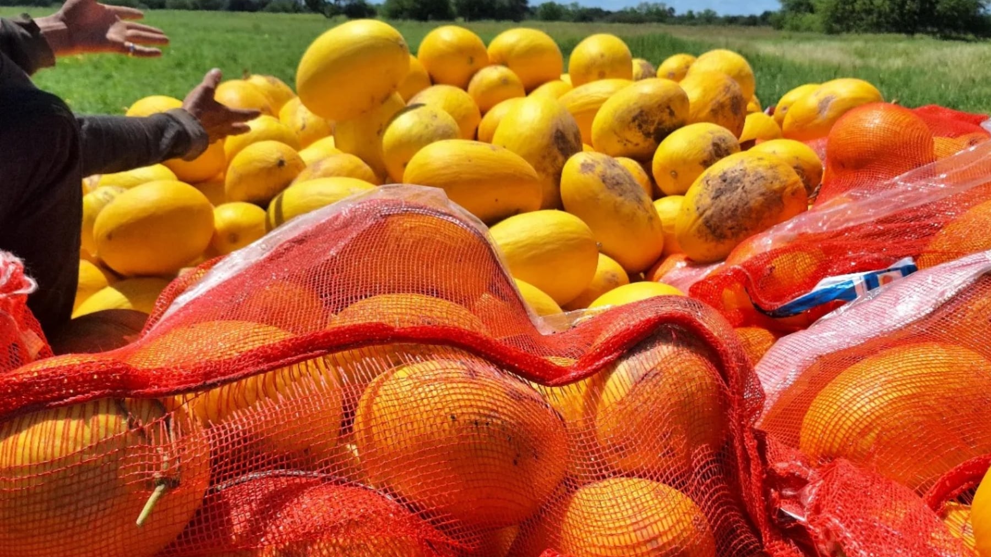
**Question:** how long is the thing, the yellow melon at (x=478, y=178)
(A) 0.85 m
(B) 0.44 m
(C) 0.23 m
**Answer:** (C) 0.23 m

